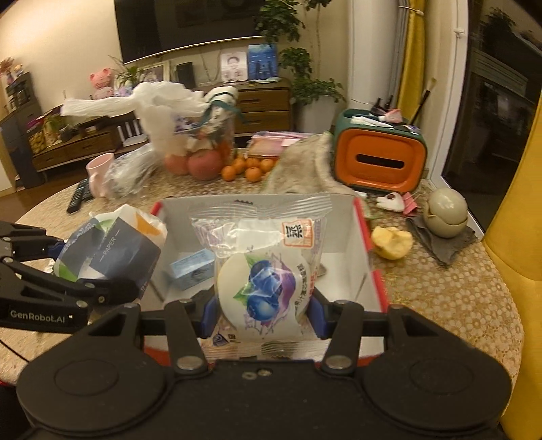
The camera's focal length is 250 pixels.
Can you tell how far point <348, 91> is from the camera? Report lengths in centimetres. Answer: 143.8
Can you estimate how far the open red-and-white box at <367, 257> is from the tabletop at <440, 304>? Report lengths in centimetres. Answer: 17.8
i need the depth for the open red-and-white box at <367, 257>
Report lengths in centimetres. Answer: 25.2
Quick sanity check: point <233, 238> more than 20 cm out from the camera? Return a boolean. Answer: False
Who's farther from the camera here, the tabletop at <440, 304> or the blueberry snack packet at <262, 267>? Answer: tabletop
